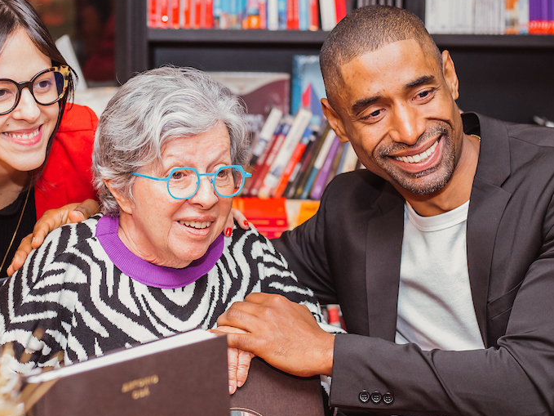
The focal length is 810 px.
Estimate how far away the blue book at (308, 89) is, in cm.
321.3
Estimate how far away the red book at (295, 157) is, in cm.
300.2
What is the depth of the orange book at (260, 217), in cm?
277.0
